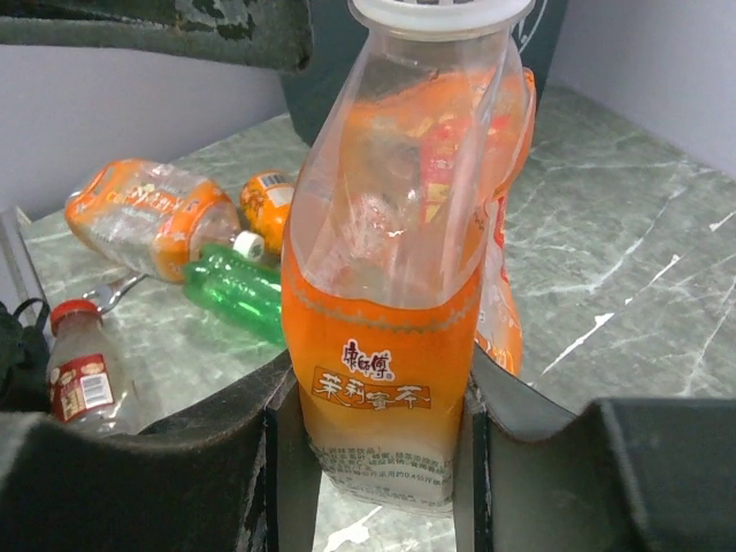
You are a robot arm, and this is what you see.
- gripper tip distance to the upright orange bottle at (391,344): 2.3 inches.
